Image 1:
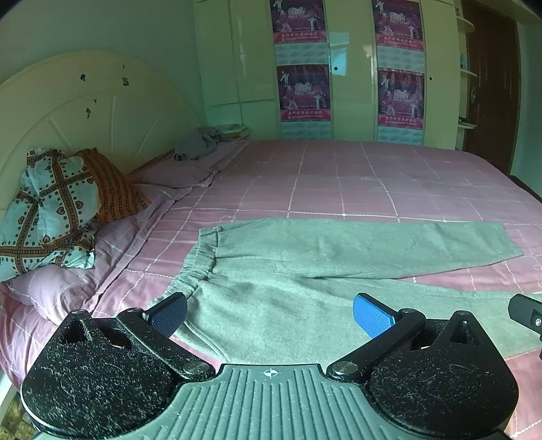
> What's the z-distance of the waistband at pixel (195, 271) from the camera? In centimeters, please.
Approximately 52 cm.
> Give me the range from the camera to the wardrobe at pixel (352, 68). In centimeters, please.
Approximately 152 cm.
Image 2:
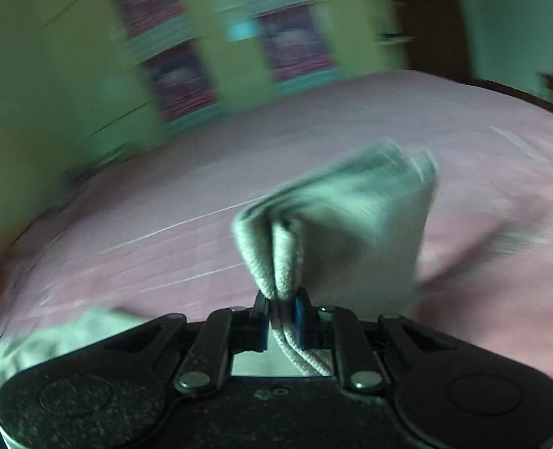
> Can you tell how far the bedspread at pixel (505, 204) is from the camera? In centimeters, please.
Approximately 29 cm.
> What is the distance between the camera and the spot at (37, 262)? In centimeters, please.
Approximately 70 cm.
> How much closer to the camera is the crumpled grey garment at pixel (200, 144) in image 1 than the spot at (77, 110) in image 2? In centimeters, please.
38 cm.
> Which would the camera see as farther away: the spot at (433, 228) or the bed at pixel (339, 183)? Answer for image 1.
The bed at pixel (339, 183).
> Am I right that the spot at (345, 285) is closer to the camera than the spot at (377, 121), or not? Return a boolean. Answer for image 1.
True
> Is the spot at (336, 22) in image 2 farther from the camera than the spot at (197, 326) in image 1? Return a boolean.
True
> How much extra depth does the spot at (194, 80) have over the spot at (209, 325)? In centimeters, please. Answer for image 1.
Approximately 120 cm.
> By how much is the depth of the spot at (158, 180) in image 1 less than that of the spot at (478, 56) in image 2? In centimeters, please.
112 cm.
